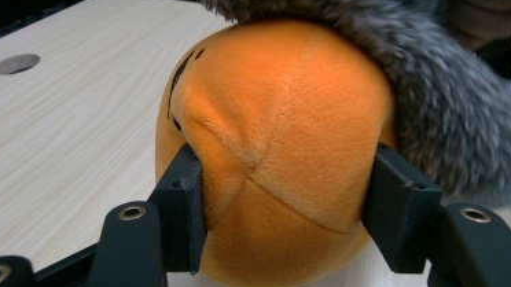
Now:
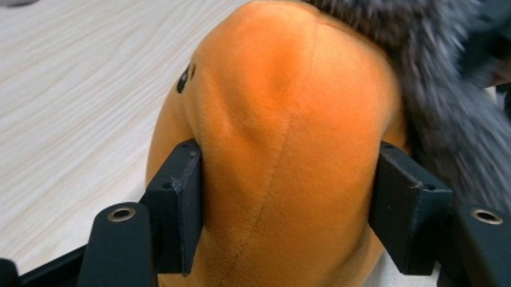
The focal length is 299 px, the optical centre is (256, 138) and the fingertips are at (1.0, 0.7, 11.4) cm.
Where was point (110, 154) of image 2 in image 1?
[108, 196]
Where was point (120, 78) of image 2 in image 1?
[114, 123]
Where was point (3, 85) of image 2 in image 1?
[8, 146]
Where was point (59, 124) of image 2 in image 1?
[60, 174]
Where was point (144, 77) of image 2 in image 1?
[137, 119]
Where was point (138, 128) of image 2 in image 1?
[133, 167]
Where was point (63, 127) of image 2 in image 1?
[64, 176]
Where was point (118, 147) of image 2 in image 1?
[116, 188]
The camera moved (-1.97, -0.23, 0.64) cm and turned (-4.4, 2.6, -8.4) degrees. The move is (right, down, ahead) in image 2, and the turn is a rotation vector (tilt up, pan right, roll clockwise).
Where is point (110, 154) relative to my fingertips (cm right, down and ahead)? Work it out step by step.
In image 1: (108, 196)
Lens distortion: small
Without the rotation = (108, 196) rotated by (4.4, -2.6, 8.4) degrees = (87, 150)
Disparity in x = 87 - 110 = -23 px
Pixels from centre = 87 - 256 = -169 px
Depth = (focal length * move right - pixels from centre * move ahead) / disparity = (299 * (-1.97) - (-169) * 0.64) / (-23) = (-589.03 - (-108.16)) / (-23) = -480.87 / (-23) = 20.9 cm
Right of the camera = (x - centre x) * depth / focal length = (110 - 256) * 20.9 / 299 = -10.2 cm
Down from the camera = (y - centre y) * depth / focal length = (154 - 138) * 20.9 / 299 = 1.1 cm
Offset = (right, down, depth) - fingertips = (-10.2, 1.1, 20.9) - (1.0, 0.7, 11.4) = (-11.2, 0.4, 9.5) cm
Would closing now pinch that exact spot? no
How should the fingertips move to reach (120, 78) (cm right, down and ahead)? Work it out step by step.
In image 1: (114, 123)
Lens distortion: small
Without the rotation = (114, 123) rotated by (4.4, -2.6, 8.4) degrees = (101, 77)
Disparity in x = 101 - 120 = -19 px
Pixels from centre = 101 - 256 = -155 px
Depth = (focal length * move right - pixels from centre * move ahead) / disparity = (299 * (-1.97) - (-155) * 0.64) / (-19) = (-589.03 - (-99.2)) / (-19) = -489.83 / (-19) = 25.8 cm
Right of the camera: about -11.9 cm
Down from the camera: about -5.2 cm
Offset = (right, down, depth) - fingertips = (-11.9, -5.2, 25.8) - (1.0, 0.7, 11.4) = (-12.9, -5.9, 14.4) cm
Would closing now pinch that exact spot? no
